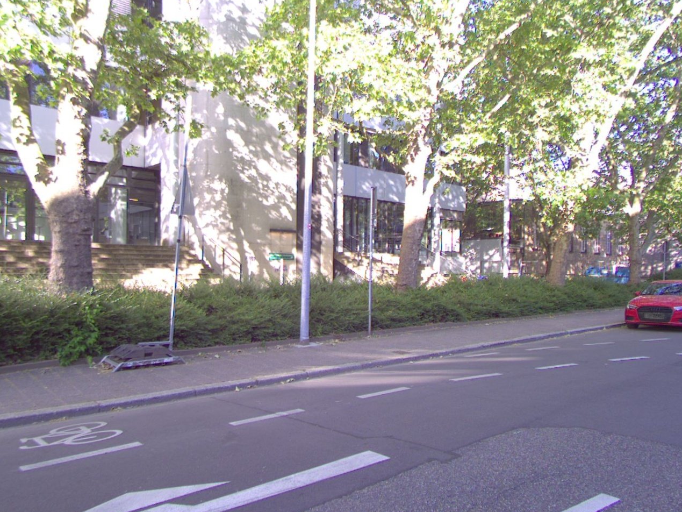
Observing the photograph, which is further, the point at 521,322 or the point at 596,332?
the point at 521,322

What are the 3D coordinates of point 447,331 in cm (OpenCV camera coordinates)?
(256, 174, 1311)

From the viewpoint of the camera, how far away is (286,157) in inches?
815

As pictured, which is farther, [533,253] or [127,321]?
[533,253]

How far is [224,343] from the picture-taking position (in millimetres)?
9407

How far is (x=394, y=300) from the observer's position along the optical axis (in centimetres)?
1347

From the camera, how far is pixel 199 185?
18785 millimetres

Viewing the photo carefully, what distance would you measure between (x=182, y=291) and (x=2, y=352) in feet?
12.6

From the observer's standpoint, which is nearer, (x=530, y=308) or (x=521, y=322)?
(x=521, y=322)

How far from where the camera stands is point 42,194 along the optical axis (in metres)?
8.18

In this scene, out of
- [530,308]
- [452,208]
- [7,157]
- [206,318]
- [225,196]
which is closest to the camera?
[206,318]

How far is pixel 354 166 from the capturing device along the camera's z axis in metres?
30.4

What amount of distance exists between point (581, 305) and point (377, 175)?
14785 mm

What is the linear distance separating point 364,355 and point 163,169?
13.8 m

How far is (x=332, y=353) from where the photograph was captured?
959 centimetres

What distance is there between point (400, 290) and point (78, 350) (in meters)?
8.50

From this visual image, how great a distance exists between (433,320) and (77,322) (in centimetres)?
889

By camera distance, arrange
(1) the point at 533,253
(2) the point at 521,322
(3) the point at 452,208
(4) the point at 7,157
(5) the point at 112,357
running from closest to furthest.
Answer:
(5) the point at 112,357 < (2) the point at 521,322 < (4) the point at 7,157 < (3) the point at 452,208 < (1) the point at 533,253

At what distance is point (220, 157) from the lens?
61.8 ft

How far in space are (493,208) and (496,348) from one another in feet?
115

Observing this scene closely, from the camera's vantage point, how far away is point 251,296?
10975 millimetres

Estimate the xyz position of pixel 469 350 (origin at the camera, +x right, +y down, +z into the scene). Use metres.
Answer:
(2.59, 1.86, 11.06)

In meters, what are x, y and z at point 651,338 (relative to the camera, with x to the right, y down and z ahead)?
(7.32, 1.88, 13.32)
